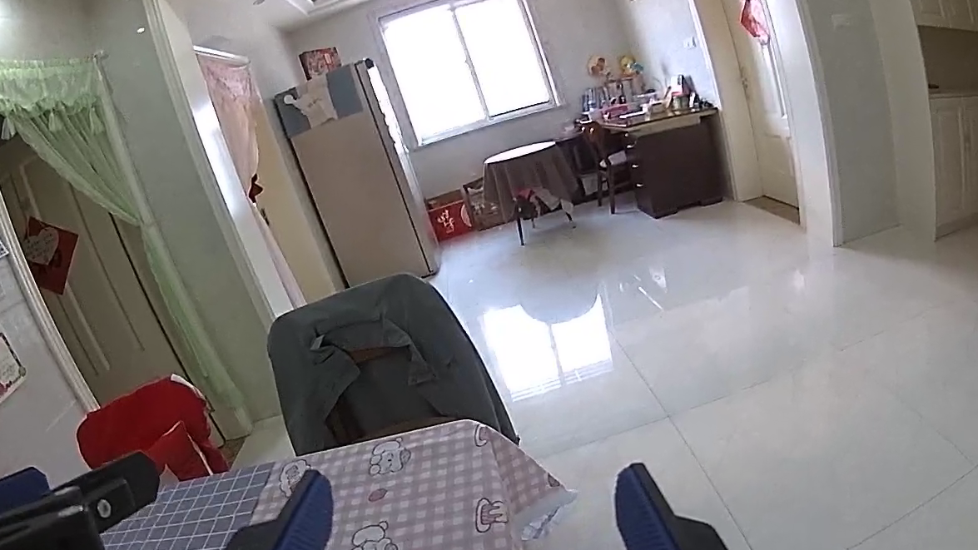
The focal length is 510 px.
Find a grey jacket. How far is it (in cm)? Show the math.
Position in the image: (435, 376)
Edges: (279, 400), (478, 352)
Apparent size = √((478 − 279)² + (400 − 352)²) = 205 px
Physical size ≈ 55.1 cm
Distance from the camera = focal length × physical size / apparent size = 510 × 55.1 / 205 = 137.1 cm
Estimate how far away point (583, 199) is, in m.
4.450
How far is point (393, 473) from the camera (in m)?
0.692
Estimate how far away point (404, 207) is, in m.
3.785
